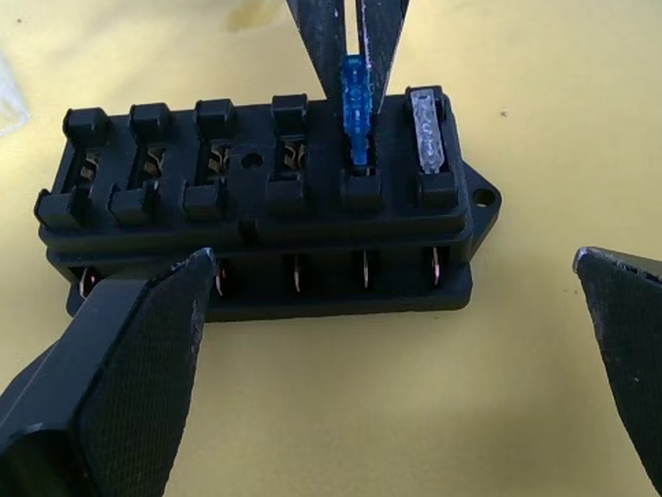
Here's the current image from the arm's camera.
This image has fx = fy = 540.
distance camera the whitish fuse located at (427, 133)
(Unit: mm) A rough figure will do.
approx. 101 millimetres
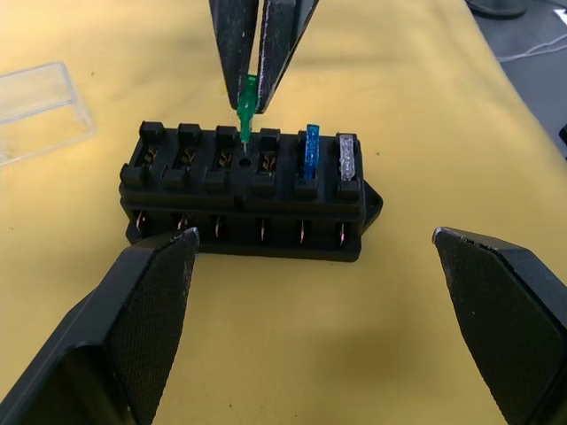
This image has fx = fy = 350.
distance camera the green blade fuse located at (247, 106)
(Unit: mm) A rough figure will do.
approx. 100 millimetres
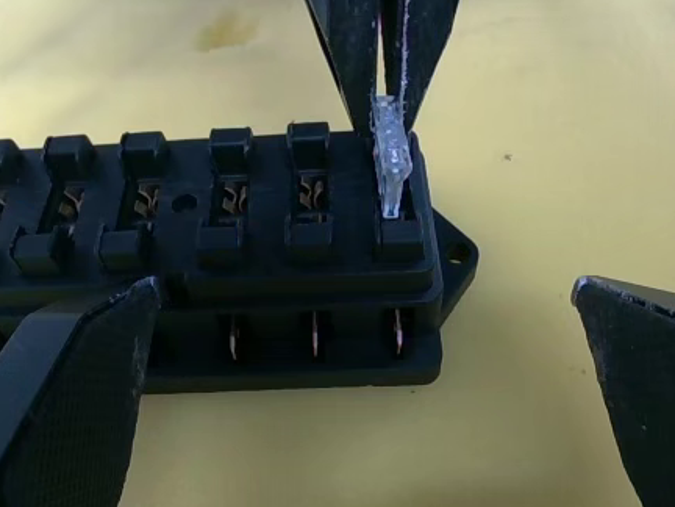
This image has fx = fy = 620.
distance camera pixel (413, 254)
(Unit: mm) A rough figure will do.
approx. 95 millimetres
